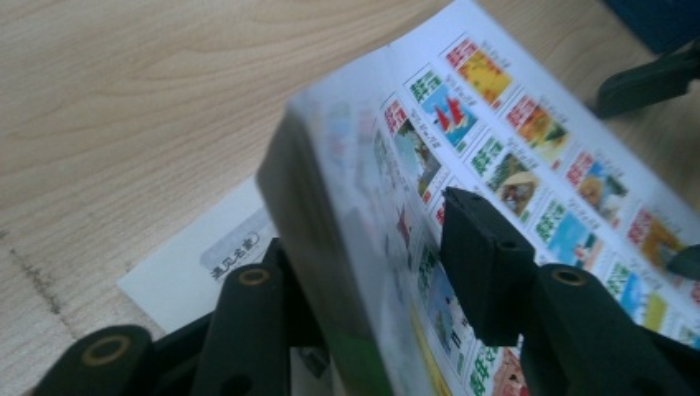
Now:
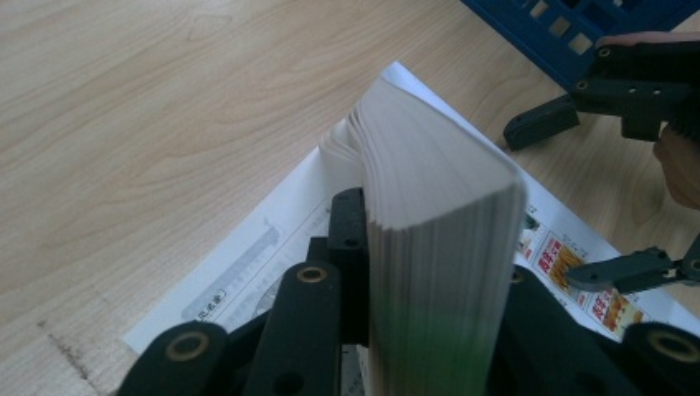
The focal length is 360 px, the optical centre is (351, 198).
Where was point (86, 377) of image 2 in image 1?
[58, 310]
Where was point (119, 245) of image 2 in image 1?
[116, 147]
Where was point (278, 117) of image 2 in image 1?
[324, 25]
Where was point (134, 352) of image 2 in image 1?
[125, 285]
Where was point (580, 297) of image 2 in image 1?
[676, 280]
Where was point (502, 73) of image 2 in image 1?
[579, 18]
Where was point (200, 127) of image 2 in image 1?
[229, 22]
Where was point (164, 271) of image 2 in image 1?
[171, 187]
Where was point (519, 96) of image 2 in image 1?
[597, 46]
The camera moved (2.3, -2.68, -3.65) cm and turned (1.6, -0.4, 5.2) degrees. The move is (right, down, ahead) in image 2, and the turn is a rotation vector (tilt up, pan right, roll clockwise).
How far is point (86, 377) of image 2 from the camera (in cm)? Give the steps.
Match in image 1: (58, 310)
Lens distortion: small
With the camera's turn undone = (58, 310) rotated by (-1.6, 0.4, -5.2) degrees = (71, 347)
Disparity in y = 347 - 377 = -30 px
Pixels from centre = 347 - 198 = 149 px
Depth = (focal length · move down - pixels from centre · move ahead) / disparity = (360 · (-2.68) - 149 · (-3.65)) / (-30) = (-964.8 - (-543.85)) / (-30) = -420.95 / (-30) = 14.0 cm
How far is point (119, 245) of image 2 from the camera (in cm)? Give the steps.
Match in image 1: (116, 147)
Lens distortion: small
With the camera's turn undone = (116, 147) rotated by (-1.6, 0.4, -5.2) degrees = (117, 179)
Disparity in y = 179 - 245 = -66 px
Pixels from centre = 179 - 198 = -19 px
Depth = (focal length · move down - pixels from centre · move ahead) / disparity = (360 · (-2.68) - (-19) · (-3.65)) / (-66) = (-964.8 - 69.35) / (-66) = -1034.15 / (-66) = 15.7 cm
